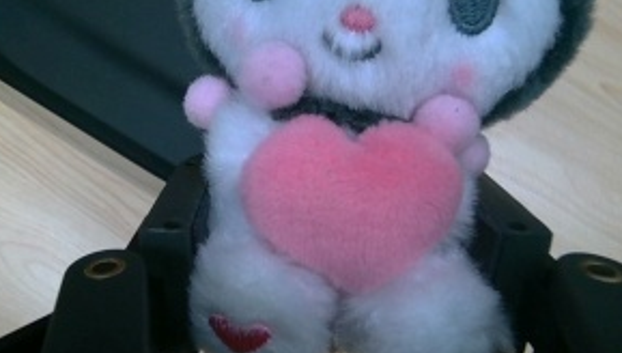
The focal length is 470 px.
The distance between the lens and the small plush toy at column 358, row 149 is 75 millimeters.
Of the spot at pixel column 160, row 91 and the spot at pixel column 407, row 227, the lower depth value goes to the spot at pixel column 407, row 227.
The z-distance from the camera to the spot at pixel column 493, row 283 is 79 millimeters.
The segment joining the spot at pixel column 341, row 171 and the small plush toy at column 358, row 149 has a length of 5 millimeters.
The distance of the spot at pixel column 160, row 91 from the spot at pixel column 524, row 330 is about 268 millimeters.
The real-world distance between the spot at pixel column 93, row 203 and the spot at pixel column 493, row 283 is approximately 271 millimeters.
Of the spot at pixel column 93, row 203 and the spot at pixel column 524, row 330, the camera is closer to the spot at pixel column 524, row 330.
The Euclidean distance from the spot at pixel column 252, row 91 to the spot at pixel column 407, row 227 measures 33 millimeters.
